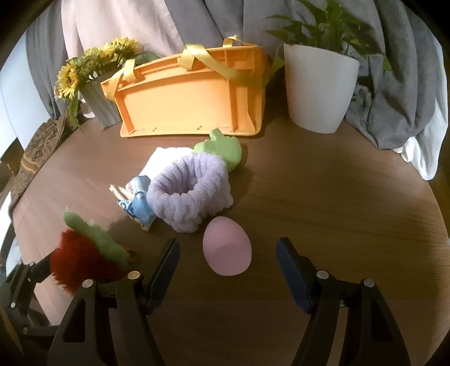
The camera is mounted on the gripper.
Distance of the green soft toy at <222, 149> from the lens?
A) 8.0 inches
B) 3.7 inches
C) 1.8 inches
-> A
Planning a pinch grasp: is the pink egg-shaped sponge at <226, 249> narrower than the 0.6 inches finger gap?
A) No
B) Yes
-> A
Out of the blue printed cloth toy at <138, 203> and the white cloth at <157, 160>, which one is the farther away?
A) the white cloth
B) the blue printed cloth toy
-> A
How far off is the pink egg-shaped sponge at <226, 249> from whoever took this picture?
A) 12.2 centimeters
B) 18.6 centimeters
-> A
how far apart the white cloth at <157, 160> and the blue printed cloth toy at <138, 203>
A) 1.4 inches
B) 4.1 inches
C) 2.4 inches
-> B
